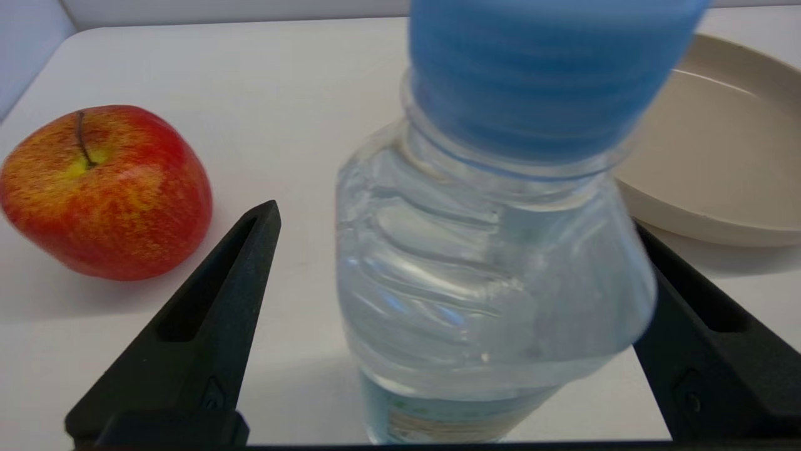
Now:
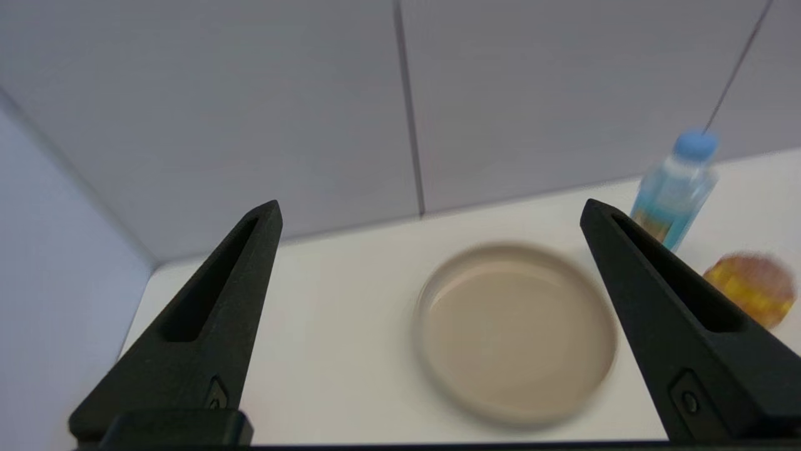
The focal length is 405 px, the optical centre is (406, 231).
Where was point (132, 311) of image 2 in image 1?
[24, 67]
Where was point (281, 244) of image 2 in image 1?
[289, 22]
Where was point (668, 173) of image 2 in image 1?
out of view
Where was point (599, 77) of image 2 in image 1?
out of view
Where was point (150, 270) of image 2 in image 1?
[64, 26]
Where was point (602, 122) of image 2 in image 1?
out of view
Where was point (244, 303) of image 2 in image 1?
on the gripper
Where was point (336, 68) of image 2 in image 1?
out of view
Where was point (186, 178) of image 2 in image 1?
out of view
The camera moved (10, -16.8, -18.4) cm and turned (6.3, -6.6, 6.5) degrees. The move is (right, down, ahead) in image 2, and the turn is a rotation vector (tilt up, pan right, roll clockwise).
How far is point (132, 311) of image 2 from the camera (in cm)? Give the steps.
Match in image 1: (24, 67)
Lens distortion: small
With the camera's turn undone = (24, 67) rotated by (-6.3, 6.6, -6.5) degrees = (102, 165)
Shift in y = 165 - 311 = -146 px
Pixels from centre = 165 - 231 = -66 px
Depth = (focal length × move down - pixels from centre × move ahead) / shift = (405 × (-16.8) - (-66) × (-18.4)) / (-146) = (-6804 - 1214.4) / (-146) = -8018.4 / (-146) = 54.9 cm
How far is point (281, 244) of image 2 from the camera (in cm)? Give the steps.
Match in image 1: (289, 22)
Lens distortion: small
With the camera's turn undone = (289, 22) rotated by (-6.3, 6.6, -6.5) degrees = (324, 91)
Shift in y = 91 - 244 = -153 px
Pixels from centre = 91 - 231 = -140 px
Depth = (focal length × move down - pixels from centre × move ahead) / shift = (405 × (-16.8) - (-140) × (-18.4)) / (-153) = (-6804 - 2576) / (-153) = -9380 / (-153) = 61.3 cm
